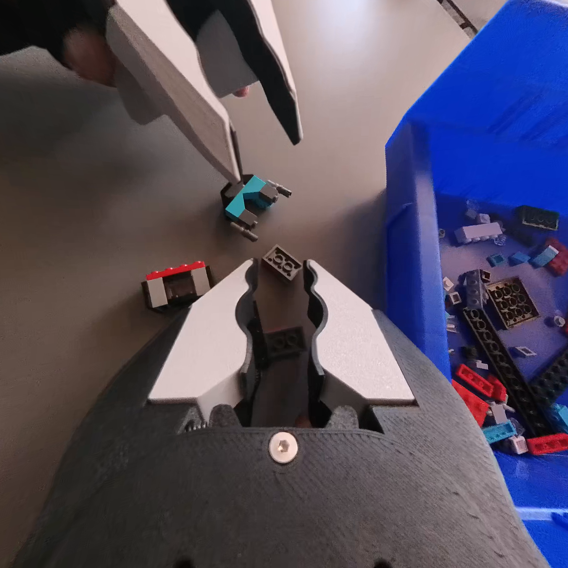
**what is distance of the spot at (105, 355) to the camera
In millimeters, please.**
approx. 135 mm

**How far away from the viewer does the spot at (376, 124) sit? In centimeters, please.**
approx. 20.5 cm

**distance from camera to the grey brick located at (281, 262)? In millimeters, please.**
approx. 158 mm

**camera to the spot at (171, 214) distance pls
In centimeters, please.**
approx. 16.1 cm

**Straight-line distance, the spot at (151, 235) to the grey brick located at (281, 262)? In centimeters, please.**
approx. 8.7 cm

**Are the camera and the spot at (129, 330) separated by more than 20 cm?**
no

